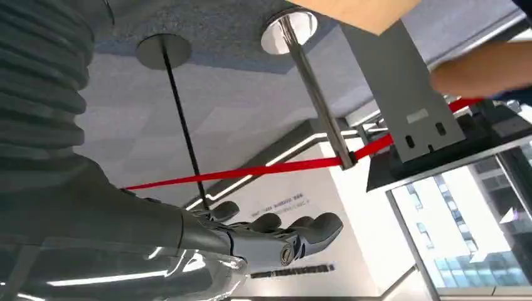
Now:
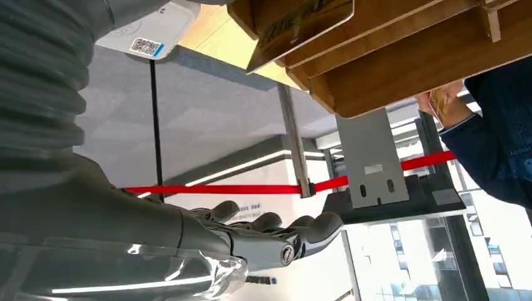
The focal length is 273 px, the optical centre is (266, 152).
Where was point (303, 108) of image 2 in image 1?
[326, 83]
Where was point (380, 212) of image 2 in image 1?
[434, 160]
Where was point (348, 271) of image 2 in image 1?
[407, 244]
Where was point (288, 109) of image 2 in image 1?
[311, 81]
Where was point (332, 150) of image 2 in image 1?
[365, 126]
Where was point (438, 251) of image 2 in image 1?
[505, 213]
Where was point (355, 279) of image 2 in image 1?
[417, 252]
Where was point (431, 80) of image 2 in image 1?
out of view
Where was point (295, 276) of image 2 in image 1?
[352, 259]
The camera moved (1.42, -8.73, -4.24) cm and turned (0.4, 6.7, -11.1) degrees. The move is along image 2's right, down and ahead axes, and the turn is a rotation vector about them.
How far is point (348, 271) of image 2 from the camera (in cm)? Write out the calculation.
Same point in image 1: (407, 244)
Lens distortion: small
Without the rotation = (407, 244) rotated by (-0.4, -6.7, 11.1) degrees = (350, 263)
Disparity in y = 263 − 271 = -8 px, too small to triangulate
Depth ≈ 296.4 cm
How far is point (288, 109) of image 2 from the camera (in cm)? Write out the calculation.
Same point in image 1: (311, 81)
Lens distortion: small
Without the rotation = (311, 81) rotated by (-0.4, -6.7, 11.1) degrees = (291, 91)
Disparity in y = 91 − 109 = -18 px
Pixels from centre = 91 − 152 = -61 px
Depth = (focal length × move down − pixels from centre × move ahead) ÷ disparity = (273 × (-8.73) − (-61) × (-4.24)) ÷ (-18) = (-2383.29 − 258.64) ÷ (-18) = -2641.93 ÷ (-18) = 146.8 cm
